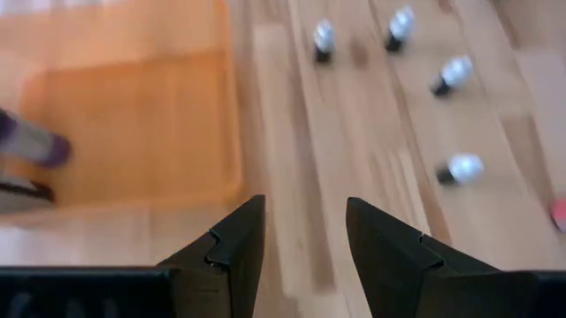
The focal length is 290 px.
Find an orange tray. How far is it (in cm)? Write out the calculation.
Location: (120, 63)
Edge pixels: (16, 110), (235, 97)
Span in the image = √((235 - 16)² + (110 - 97)²) = 219 px
Actual span ≈ 23.4 cm
Distance from the camera = focal length × actual span / span in the image = 290 × 23.4 / 219 = 31.0 cm
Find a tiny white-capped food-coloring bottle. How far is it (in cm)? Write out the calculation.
Location: (401, 23)
Edge pixels: (389, 26), (412, 31)
Span in the image = √((412 - 389)² + (31 - 26)²) = 24 px
Actual span ≈ 2.1 cm
Distance from the camera = focal length × actual span / span in the image = 290 × 2.1 / 24 = 25.4 cm
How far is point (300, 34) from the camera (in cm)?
31.5
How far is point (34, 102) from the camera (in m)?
0.302
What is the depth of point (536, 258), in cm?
24.3
